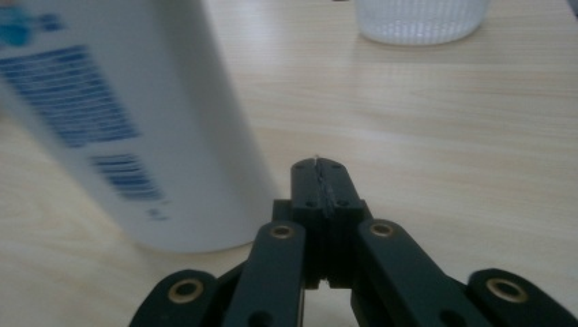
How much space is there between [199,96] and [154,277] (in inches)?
4.35

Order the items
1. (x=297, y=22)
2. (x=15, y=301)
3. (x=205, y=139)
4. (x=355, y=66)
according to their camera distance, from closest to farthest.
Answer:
1. (x=205, y=139)
2. (x=15, y=301)
3. (x=355, y=66)
4. (x=297, y=22)

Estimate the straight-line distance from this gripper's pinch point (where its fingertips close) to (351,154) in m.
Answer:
0.10

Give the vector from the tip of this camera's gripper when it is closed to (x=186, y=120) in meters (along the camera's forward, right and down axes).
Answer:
(0.012, -0.052, -0.025)

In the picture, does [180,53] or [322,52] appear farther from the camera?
[322,52]

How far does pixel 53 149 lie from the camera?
0.13m

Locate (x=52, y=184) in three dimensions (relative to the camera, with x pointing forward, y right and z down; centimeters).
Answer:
(24.4, -19.6, 1.7)

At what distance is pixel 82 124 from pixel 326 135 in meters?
0.15

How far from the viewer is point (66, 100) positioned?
0.379 ft

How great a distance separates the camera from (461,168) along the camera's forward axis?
18.1 centimetres

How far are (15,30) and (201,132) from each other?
6.8 cm

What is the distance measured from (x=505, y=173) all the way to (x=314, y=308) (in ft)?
0.44

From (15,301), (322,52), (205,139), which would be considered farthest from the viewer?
(322,52)

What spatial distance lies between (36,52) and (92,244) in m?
0.13

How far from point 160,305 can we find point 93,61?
9.4 centimetres

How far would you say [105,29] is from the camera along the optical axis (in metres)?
0.10

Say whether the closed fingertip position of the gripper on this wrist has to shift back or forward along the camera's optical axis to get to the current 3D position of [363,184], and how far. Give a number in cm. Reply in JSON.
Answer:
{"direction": "forward", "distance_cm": 7.2}

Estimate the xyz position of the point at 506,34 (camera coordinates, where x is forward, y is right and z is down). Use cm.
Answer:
(28.7, 21.3, -12.6)

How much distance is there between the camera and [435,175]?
0.18m

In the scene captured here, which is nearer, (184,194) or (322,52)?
(184,194)

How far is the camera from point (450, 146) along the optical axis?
7.68 inches

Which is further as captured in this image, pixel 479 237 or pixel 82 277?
pixel 82 277

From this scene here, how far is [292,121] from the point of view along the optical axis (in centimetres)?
24.7

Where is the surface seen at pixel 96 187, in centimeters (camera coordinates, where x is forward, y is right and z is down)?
(14.7, -9.6, 1.2)

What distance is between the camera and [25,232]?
0.21 meters

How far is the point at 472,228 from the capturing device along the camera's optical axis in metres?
0.15

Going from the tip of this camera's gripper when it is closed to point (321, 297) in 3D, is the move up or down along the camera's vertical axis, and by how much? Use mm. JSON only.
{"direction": "down", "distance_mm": 58}
